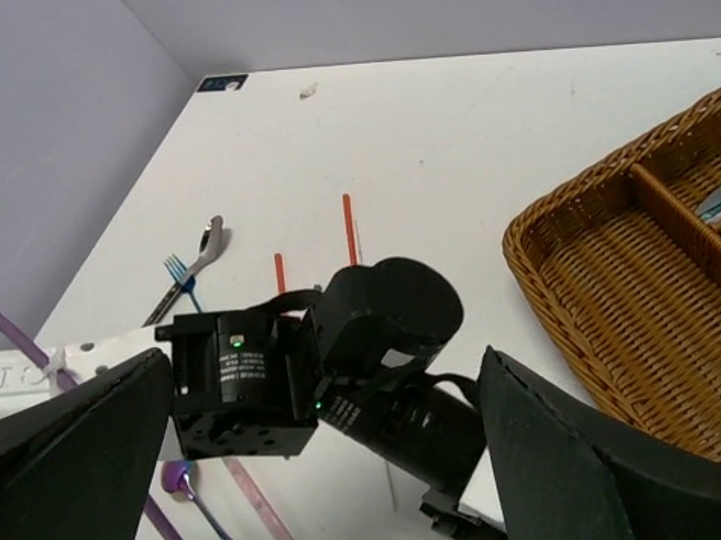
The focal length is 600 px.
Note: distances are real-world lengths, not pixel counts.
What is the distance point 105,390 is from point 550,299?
1.301ft

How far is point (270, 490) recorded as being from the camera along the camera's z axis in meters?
0.54

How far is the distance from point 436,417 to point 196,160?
680 millimetres

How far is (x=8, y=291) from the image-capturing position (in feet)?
2.81

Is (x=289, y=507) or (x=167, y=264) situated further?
(x=167, y=264)

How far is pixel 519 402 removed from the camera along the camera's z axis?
115mm

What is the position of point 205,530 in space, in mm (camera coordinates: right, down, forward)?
(-147, 247, 550)

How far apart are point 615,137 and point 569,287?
0.17 metres

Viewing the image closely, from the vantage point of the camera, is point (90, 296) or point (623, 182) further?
point (90, 296)

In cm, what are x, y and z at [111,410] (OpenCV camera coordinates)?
(-4.6, 2.6, 10.8)

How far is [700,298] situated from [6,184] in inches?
34.15

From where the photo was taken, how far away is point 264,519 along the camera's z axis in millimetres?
527

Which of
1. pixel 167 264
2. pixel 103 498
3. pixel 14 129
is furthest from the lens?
pixel 14 129

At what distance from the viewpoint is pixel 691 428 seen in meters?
0.41

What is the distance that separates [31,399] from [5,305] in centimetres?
65.1

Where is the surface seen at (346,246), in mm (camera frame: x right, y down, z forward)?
(-16, -26, 664)

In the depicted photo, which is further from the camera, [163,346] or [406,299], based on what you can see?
[163,346]

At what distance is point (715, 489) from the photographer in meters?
0.06

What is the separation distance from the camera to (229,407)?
1.003 feet

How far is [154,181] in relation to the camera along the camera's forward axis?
929 millimetres

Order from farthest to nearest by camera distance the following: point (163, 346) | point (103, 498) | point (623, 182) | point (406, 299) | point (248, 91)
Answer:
1. point (248, 91)
2. point (623, 182)
3. point (163, 346)
4. point (406, 299)
5. point (103, 498)

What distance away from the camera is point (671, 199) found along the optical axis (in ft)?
1.48

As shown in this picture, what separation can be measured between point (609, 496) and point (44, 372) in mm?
312
